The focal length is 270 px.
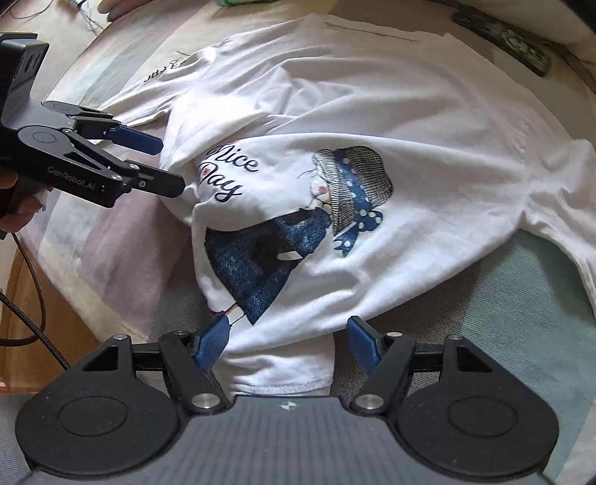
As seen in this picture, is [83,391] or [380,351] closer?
[83,391]

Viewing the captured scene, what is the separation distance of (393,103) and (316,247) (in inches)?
6.41

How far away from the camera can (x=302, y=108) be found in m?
0.244

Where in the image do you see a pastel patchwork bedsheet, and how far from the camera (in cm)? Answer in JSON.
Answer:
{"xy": [522, 328], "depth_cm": 14.5}

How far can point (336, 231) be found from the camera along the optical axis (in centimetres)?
19.0

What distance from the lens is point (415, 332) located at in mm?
172

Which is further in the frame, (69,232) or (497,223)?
(69,232)

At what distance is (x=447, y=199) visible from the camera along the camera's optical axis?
18.6 centimetres

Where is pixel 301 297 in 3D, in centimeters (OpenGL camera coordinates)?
(0.9, -2.8, -18.6)

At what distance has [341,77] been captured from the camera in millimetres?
245

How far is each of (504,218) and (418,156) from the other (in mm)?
88

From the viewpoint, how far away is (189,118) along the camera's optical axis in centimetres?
28.9

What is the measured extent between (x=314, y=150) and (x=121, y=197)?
0.240m

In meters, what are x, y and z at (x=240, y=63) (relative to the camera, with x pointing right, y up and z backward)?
(-0.065, 0.258, -0.302)

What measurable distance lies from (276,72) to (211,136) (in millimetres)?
123

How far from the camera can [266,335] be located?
0.183 metres

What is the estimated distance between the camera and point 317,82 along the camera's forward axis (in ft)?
0.821

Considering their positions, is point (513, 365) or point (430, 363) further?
point (513, 365)
